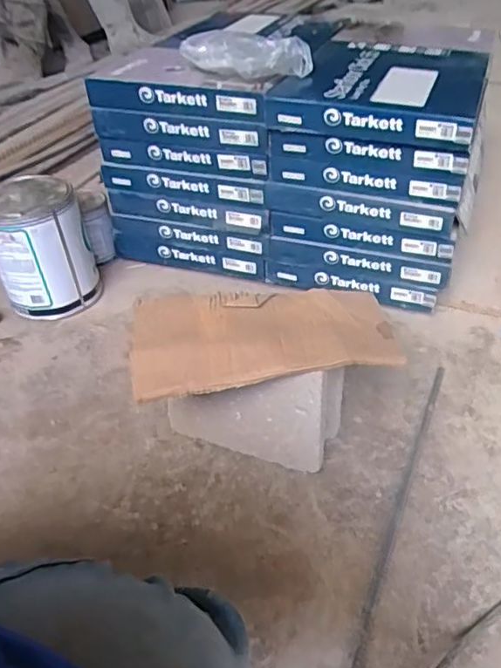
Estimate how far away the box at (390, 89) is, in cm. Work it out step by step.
Edge pixels: (267, 92), (480, 113)
Real size ≈ 37.7 cm
Size in the image = √((480 - 267)² + (113 - 92)²) = 214 px
Focal length ≈ 590 px
Distance from the camera = focal length · real size / size in the image = 590 · 37.7 / 214 = 103.9 cm
